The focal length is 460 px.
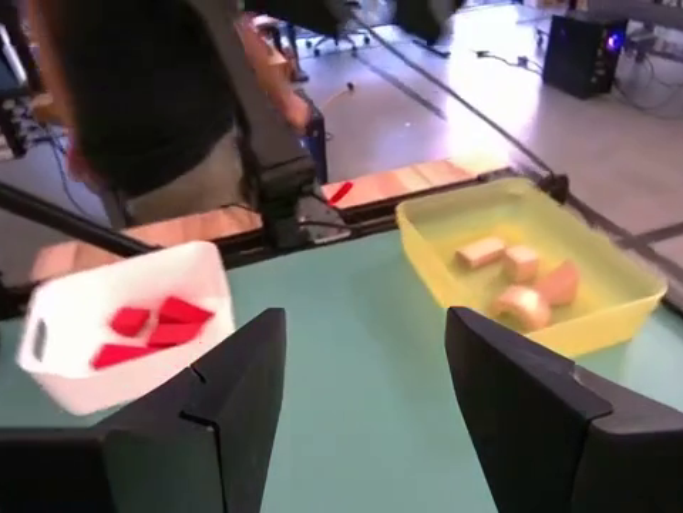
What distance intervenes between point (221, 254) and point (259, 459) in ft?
1.881

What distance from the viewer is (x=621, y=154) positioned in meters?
2.591

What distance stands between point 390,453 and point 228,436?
373mm

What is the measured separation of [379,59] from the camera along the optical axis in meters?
4.338

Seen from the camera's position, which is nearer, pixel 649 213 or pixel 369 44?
pixel 649 213

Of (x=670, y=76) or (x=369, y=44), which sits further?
(x=369, y=44)

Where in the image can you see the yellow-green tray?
(621, 305)

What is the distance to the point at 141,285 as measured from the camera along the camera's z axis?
0.531 meters

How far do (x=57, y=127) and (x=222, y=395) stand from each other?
1.779 meters

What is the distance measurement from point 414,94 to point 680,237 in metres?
2.150

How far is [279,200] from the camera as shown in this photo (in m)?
0.577

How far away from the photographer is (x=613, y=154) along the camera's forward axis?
2.597 metres

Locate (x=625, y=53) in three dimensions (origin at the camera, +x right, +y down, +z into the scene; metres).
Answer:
(2.072, -1.480, 3.371)

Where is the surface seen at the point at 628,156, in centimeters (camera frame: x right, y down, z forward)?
(159.7, -55.9, 258.3)

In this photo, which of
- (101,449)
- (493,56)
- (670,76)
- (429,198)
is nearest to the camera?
(101,449)

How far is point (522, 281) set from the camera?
556 millimetres

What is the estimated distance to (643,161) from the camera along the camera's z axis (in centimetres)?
251.2

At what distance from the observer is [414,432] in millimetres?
415
